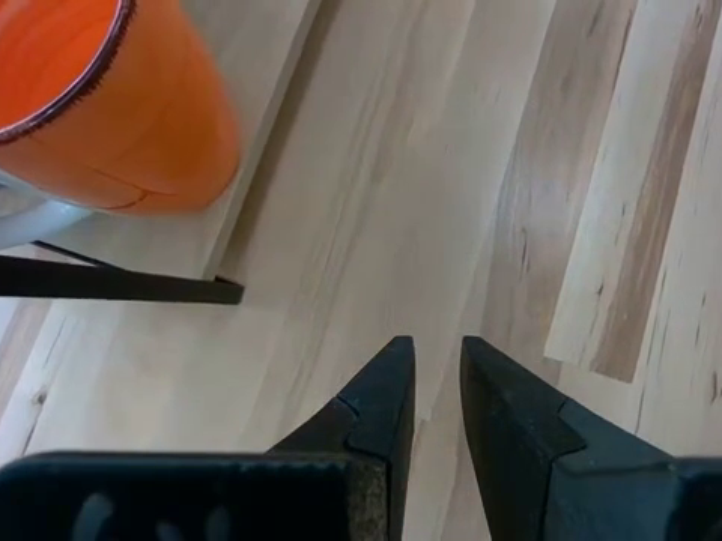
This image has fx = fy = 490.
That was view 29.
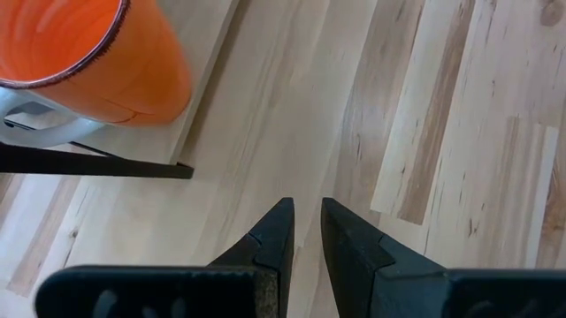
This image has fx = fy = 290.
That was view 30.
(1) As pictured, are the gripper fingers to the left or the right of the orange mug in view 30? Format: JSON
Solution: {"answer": "right"}
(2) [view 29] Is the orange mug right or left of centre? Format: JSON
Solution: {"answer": "left"}
